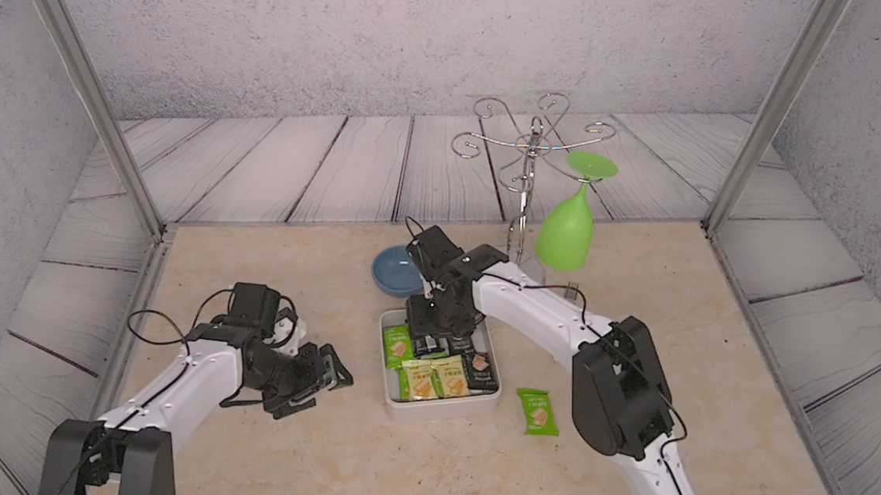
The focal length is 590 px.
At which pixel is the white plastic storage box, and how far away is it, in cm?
(485, 405), 95.5 cm
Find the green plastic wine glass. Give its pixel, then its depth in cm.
(565, 243), 90.5 cm
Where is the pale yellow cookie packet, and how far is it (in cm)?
(449, 374), 97.1 cm
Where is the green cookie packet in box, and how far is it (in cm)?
(398, 342), 101.1 cm
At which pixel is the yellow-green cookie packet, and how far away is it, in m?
(422, 385), 0.959 m
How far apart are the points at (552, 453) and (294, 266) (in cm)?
59.6
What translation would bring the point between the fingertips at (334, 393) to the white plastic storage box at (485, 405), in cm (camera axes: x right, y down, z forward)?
23.8, 3.3, 6.1
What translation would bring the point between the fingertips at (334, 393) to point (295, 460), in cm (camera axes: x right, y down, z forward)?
-6.3, 10.9, 2.1
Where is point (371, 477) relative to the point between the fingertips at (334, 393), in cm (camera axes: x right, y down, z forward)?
5.7, 12.8, -0.1
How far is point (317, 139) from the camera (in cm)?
111.4
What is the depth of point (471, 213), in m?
1.261
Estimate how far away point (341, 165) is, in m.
1.163
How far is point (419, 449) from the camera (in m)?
0.924
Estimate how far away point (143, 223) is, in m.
1.241
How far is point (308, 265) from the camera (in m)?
1.181
